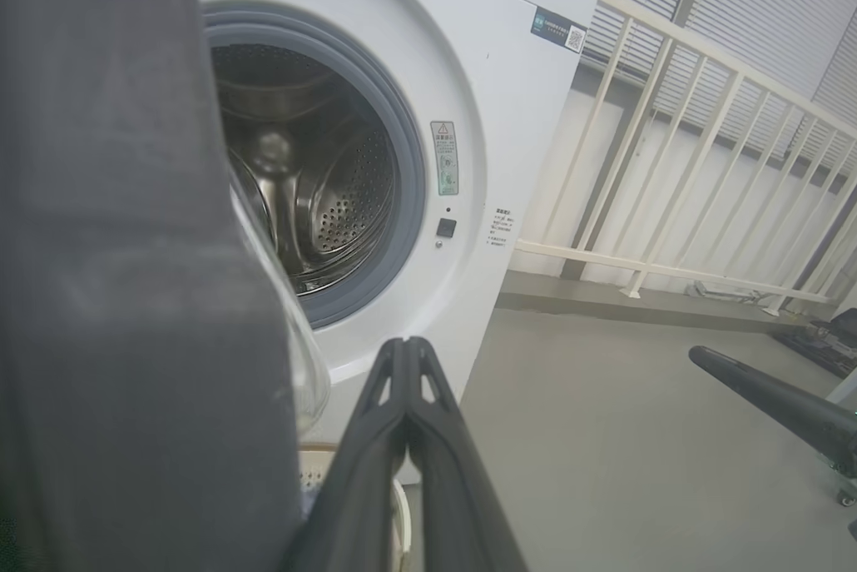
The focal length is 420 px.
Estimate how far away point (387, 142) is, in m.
0.437
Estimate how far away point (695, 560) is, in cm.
66.6
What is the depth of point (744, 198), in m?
1.512
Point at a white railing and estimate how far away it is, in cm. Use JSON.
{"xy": [772, 228], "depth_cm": 161.7}
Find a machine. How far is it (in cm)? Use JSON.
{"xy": [392, 84], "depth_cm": 40.5}
